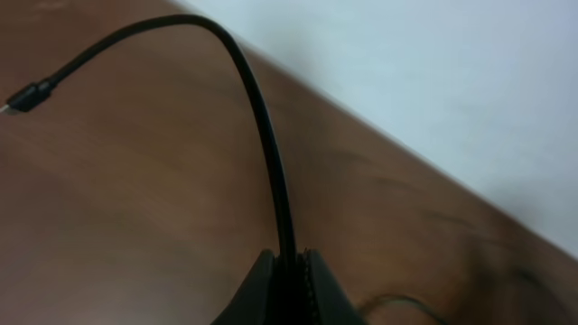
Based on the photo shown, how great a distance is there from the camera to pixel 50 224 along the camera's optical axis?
363 millimetres

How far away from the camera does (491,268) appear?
515 mm

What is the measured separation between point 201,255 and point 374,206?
28.5 centimetres

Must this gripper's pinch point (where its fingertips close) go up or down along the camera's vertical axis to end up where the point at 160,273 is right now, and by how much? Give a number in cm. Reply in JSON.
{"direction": "down", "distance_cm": 10.9}

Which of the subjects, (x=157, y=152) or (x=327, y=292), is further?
(x=157, y=152)

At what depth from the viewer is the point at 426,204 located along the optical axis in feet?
1.732

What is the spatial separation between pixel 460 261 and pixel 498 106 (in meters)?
0.266

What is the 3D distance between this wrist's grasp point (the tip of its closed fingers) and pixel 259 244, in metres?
0.342

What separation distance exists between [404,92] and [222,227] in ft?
1.146

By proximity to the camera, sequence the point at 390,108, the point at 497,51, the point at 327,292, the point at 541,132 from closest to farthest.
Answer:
the point at 327,292 → the point at 497,51 → the point at 541,132 → the point at 390,108

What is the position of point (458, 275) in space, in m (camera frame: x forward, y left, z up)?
(0.493, -0.283, -0.191)

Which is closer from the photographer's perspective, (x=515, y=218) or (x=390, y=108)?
(x=390, y=108)

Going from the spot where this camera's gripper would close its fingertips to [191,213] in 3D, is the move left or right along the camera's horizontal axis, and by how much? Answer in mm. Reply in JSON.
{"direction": "left", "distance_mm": 140}

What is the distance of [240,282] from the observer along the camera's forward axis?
1.307 feet

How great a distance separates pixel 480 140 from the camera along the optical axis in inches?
18.52

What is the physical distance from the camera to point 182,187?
424 millimetres

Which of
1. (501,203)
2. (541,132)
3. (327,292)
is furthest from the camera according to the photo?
(501,203)

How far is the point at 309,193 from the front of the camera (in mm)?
474

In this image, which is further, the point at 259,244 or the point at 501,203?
the point at 501,203

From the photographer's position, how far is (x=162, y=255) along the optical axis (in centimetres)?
38.4

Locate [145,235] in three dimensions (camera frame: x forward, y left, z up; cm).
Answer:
(38.8, 19.3, -9.6)

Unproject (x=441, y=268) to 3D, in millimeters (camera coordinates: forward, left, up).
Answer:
(489, -252, -178)

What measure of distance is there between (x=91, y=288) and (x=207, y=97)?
1.024 ft

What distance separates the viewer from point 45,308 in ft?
1.092

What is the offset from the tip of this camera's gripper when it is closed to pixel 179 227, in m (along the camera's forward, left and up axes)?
(0.307, 0.153, -0.055)

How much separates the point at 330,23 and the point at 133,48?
32.6 cm

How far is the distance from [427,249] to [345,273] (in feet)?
0.525
